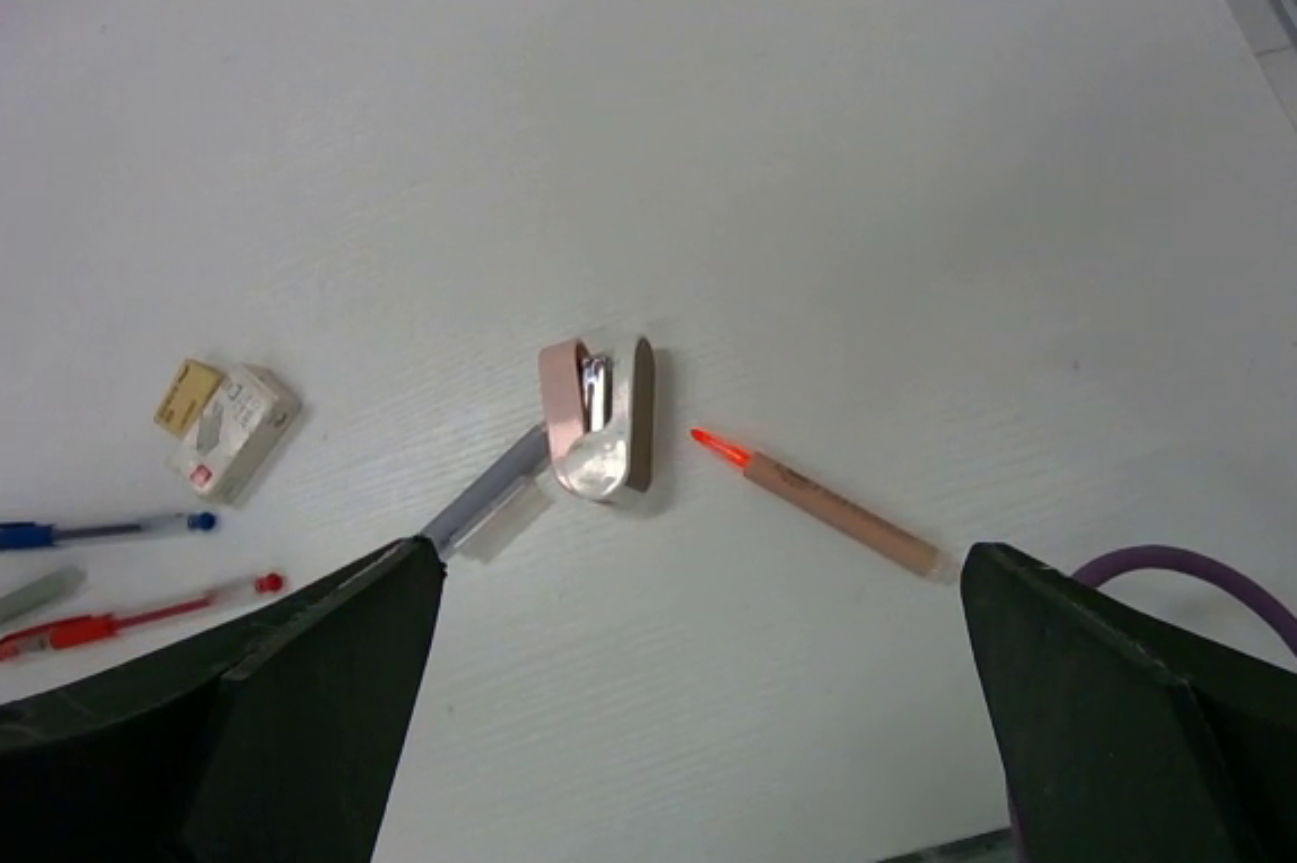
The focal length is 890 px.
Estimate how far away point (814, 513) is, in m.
0.323
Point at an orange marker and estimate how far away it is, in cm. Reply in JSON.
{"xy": [760, 468], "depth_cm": 32.8}
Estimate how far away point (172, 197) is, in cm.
42.6
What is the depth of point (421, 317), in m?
0.382
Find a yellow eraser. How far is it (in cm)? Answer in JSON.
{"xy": [197, 382], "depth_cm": 38.9}
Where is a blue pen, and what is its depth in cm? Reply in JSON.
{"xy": [132, 529], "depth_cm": 39.5}
